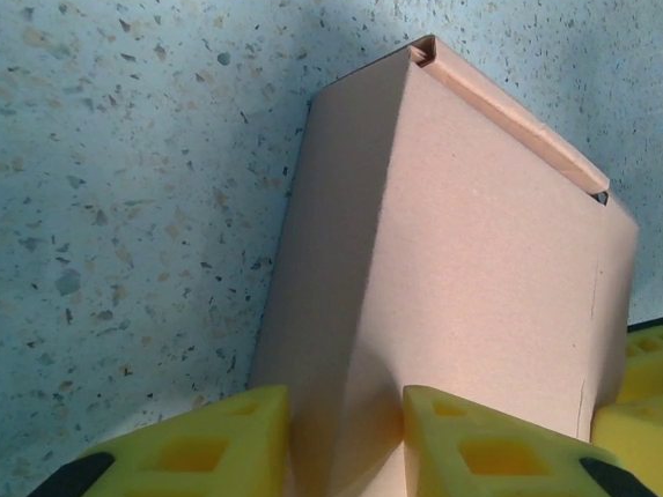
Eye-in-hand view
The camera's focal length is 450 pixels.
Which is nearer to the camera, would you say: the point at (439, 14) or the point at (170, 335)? The point at (170, 335)
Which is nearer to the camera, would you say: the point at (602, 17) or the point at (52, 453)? The point at (52, 453)
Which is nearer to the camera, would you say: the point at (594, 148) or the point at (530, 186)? The point at (530, 186)
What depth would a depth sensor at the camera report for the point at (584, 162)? 138 mm
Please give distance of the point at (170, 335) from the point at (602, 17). 289 mm
